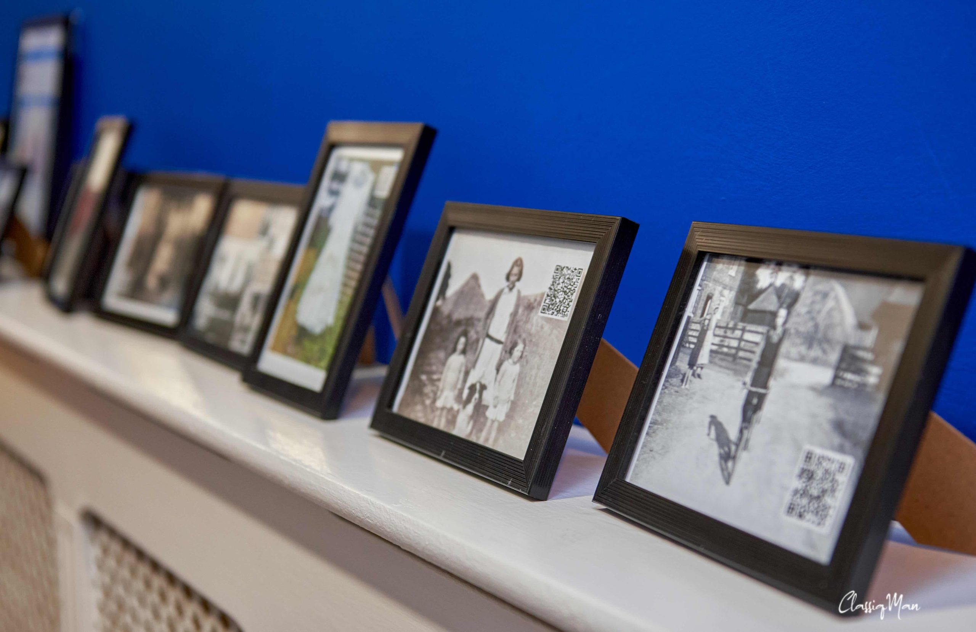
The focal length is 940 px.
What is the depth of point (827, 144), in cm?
42.8
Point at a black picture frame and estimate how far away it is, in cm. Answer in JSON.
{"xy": [566, 363], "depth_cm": 40.3}
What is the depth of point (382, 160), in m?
0.512
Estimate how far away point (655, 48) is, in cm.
47.9
